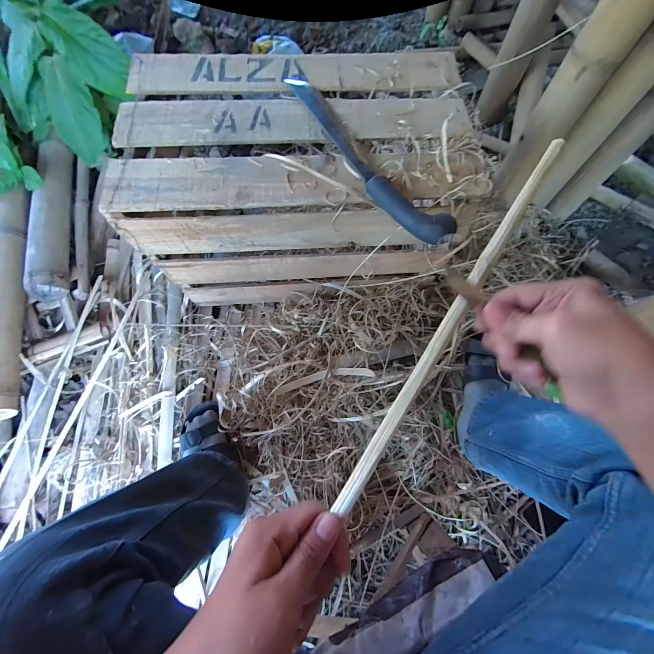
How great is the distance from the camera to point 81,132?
0.746 meters

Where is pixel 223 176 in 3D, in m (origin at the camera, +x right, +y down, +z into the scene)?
(-0.159, -0.232, 0.453)

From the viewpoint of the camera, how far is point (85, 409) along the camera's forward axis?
2.225 feet

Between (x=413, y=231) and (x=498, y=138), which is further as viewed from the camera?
(x=498, y=138)

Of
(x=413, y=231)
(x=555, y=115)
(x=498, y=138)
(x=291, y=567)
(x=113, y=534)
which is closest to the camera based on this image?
(x=291, y=567)

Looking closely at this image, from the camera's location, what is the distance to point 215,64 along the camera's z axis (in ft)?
1.710

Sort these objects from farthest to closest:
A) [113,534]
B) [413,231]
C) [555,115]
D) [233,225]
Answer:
[555,115]
[233,225]
[413,231]
[113,534]

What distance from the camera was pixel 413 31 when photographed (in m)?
1.098

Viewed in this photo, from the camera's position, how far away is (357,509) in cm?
61.5

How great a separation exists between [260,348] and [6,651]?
20.84 inches

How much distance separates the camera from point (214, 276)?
0.620 meters

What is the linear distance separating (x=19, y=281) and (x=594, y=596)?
1.085 meters

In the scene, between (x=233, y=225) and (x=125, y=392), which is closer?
(x=233, y=225)

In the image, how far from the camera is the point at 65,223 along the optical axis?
74.8 centimetres

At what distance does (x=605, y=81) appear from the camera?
524 millimetres

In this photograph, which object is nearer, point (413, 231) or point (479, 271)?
point (479, 271)

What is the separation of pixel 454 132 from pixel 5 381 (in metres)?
0.987

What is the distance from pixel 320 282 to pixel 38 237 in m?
0.668

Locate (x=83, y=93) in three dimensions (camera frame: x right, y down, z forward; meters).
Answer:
(-0.566, -0.543, 0.682)

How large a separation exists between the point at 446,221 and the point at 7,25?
111.4 centimetres

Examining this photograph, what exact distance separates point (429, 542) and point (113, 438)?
69.5 cm

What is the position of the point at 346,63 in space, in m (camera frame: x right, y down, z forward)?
(0.035, -0.479, 0.534)

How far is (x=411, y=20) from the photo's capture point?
1.127m
